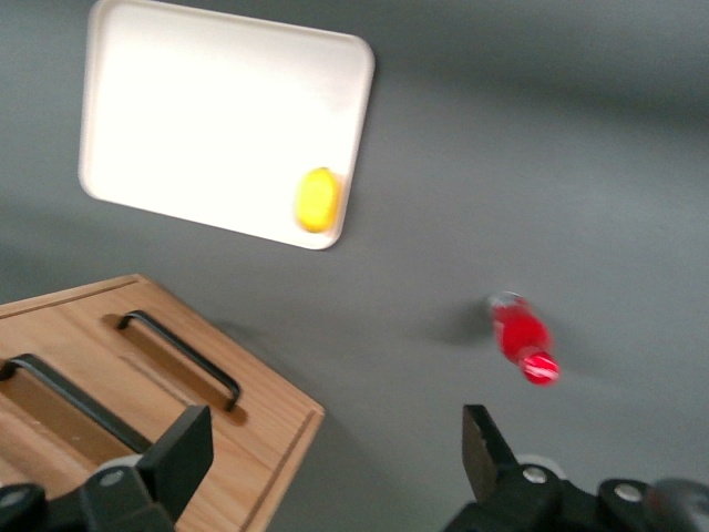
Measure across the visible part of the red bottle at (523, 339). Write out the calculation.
Actual size ≈ 5.1 cm
Edges: (500, 347), (549, 331)
Size in the image = √((549 − 500)² + (347 − 331)²) = 52 px
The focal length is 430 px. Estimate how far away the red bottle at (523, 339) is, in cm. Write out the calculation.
Depth = focal length × actual size / size in the image = 430 × 5.1 / 52 = 42.2 cm
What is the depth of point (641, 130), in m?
0.489
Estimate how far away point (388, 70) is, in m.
0.521
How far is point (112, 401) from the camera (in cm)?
40.7
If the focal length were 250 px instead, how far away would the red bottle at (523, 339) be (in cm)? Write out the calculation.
Depth = focal length × actual size / size in the image = 250 × 5.1 / 52 = 24.5 cm
